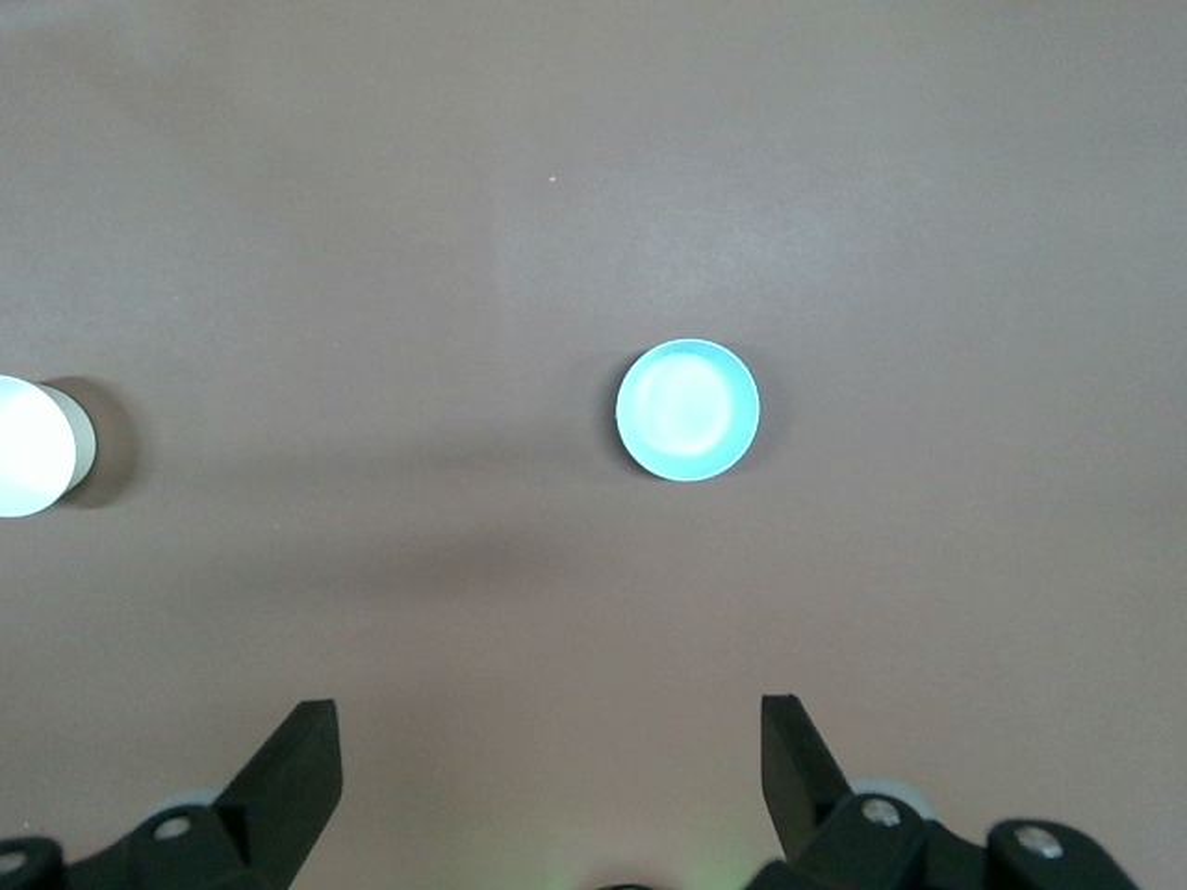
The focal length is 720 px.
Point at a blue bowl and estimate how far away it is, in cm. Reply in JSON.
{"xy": [687, 410], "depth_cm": 62.7}
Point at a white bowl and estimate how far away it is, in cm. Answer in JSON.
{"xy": [34, 445], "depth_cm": 61.6}
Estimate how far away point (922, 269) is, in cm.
62.4
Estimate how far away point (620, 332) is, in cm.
63.3
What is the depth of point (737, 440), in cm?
61.6
